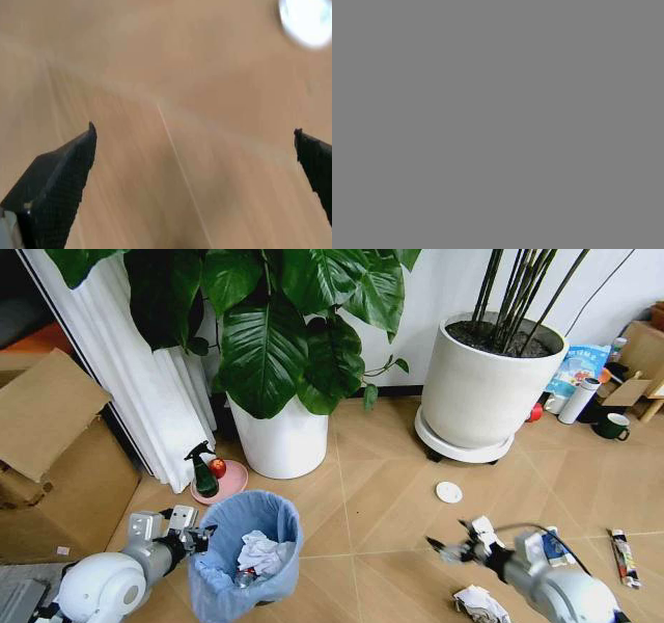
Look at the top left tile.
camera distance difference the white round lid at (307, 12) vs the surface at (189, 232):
4in
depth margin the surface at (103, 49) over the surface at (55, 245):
12in
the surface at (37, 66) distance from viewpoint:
14in
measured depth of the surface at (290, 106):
13in
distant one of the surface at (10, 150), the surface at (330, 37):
the surface at (330, 37)
